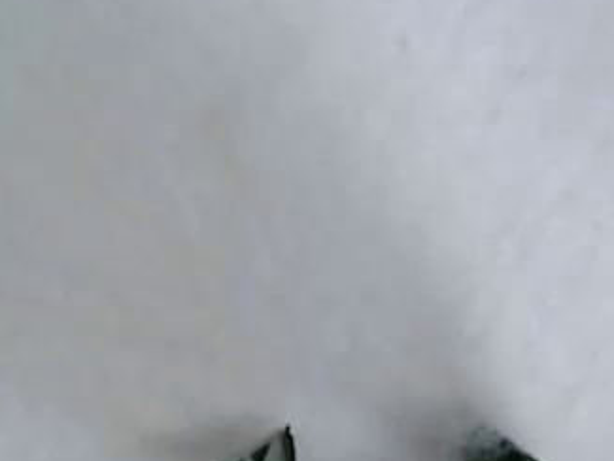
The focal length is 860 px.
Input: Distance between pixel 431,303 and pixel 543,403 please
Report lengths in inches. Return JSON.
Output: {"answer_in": 0.9}
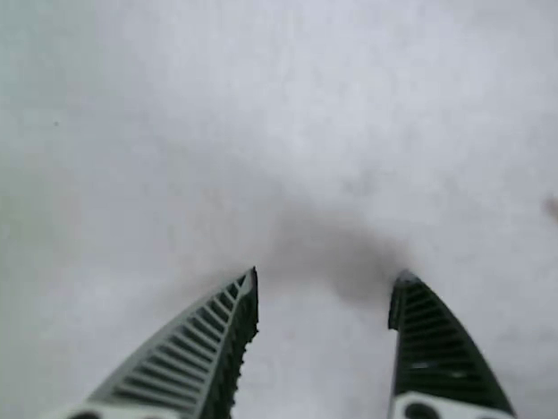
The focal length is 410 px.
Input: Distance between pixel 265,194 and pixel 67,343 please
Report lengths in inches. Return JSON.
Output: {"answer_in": 3.3}
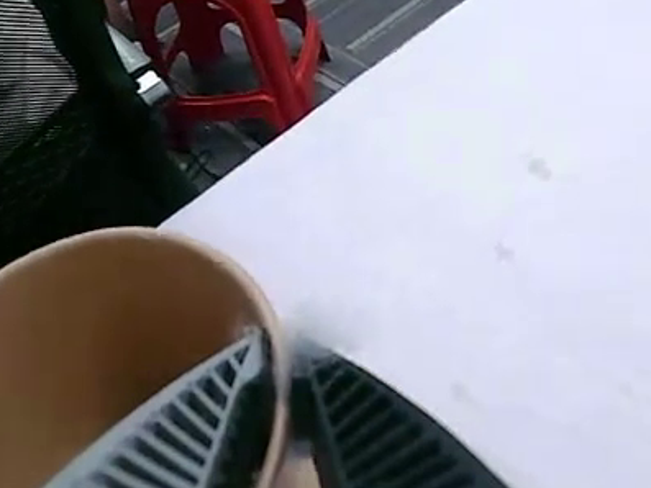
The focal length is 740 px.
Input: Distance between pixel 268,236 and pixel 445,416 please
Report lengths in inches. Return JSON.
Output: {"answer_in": 5.3}
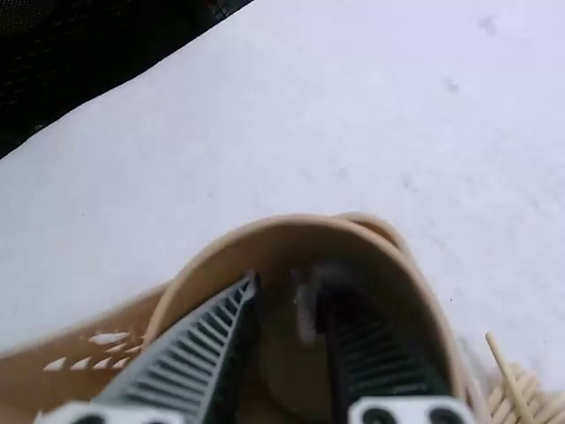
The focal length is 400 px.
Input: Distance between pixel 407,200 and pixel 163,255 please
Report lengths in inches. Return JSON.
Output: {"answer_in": 6.3}
